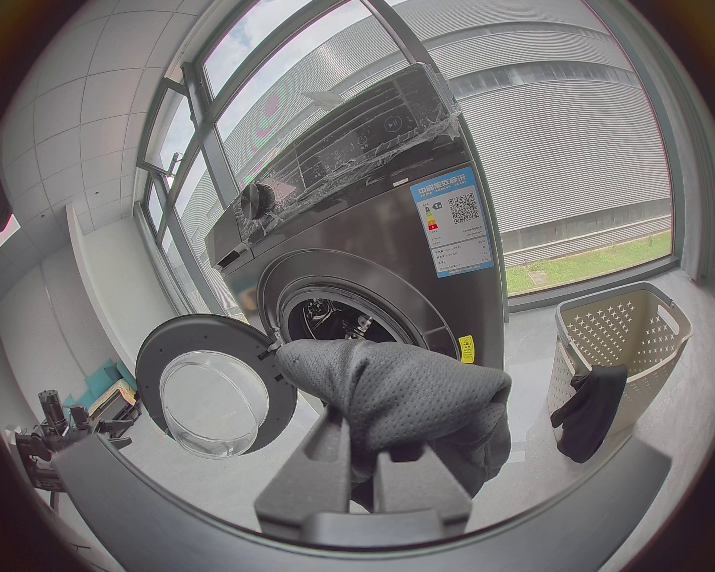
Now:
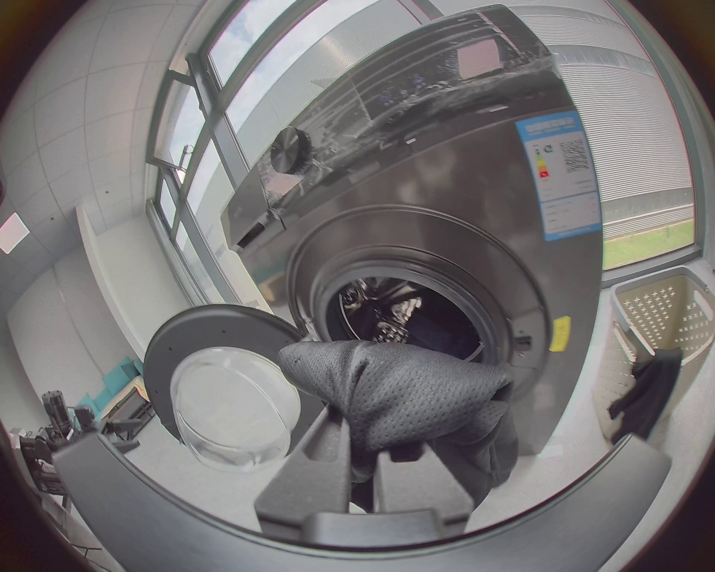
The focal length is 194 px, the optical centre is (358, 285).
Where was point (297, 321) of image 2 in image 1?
[267, 329]
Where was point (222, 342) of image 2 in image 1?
[205, 346]
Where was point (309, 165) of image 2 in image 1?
[267, 215]
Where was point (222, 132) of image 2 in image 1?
[211, 143]
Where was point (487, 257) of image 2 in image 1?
[396, 288]
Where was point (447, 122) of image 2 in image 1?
[359, 190]
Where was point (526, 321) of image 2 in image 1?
[437, 338]
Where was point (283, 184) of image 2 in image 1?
[251, 226]
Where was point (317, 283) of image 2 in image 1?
[281, 300]
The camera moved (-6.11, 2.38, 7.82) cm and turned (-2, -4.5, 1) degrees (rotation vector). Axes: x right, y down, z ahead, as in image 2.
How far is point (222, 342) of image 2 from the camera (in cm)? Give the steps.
In image 1: (205, 346)
Lens distortion: too large to triangulate
Depth ≈ 32.5 cm
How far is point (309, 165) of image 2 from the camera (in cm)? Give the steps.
In image 1: (267, 215)
Lens distortion: too large to triangulate
Depth ≈ 20.2 cm
